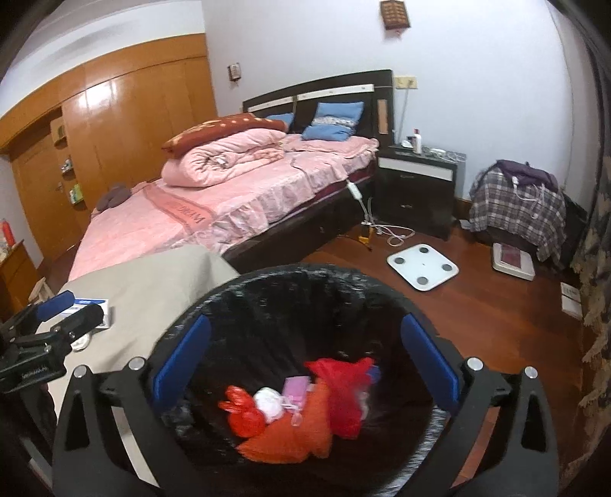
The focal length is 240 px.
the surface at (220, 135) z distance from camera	107.8cm
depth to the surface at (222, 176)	111.7cm
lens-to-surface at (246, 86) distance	223.9cm
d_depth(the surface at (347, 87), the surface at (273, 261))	33.8cm
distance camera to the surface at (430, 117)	119.2cm
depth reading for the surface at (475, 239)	116.0cm
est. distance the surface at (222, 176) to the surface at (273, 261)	51.7cm
